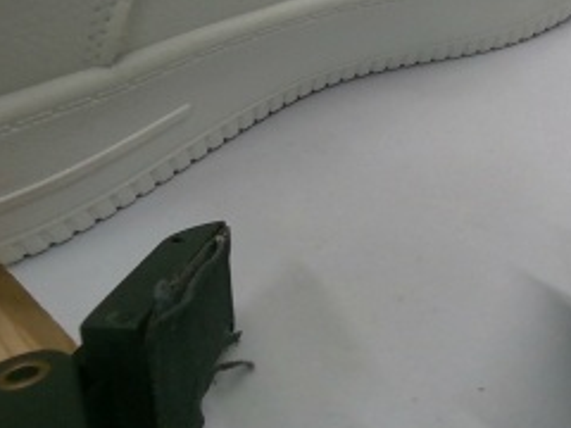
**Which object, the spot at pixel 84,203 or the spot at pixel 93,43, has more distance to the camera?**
The spot at pixel 84,203.

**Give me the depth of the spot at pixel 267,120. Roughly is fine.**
Around 15 centimeters.

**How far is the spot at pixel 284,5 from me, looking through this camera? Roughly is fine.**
Around 13 centimeters.

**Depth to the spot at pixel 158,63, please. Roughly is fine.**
Around 12 centimeters.

